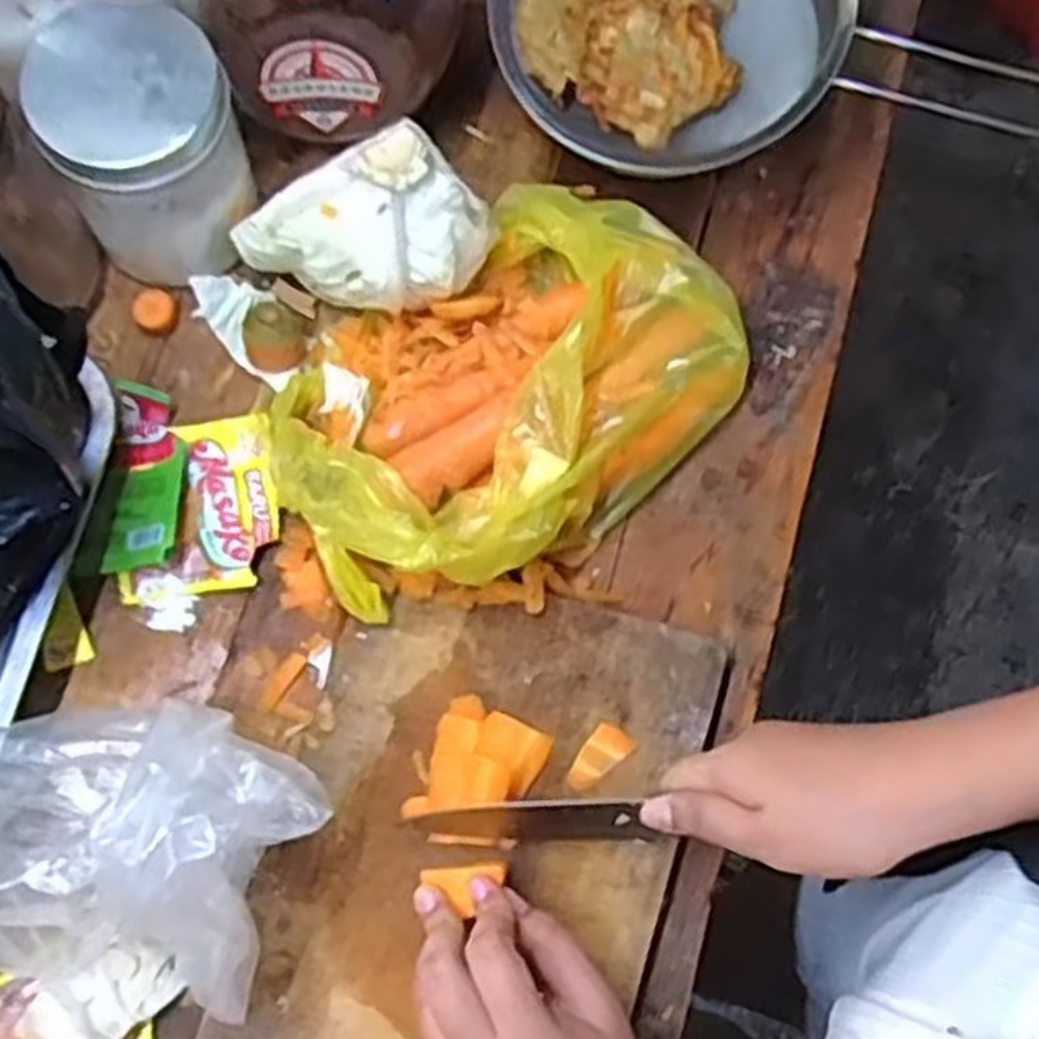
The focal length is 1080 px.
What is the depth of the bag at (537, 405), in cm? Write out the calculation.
Edges: (681, 238), (328, 590)
Actual size ≈ 24.4 cm
Apparent size = √((681 - 328)² + (590 - 238)²) = 499 px
Distance = focal length × actual size / apparent size = 1080 × 24.4 / 499 = 52.8 cm
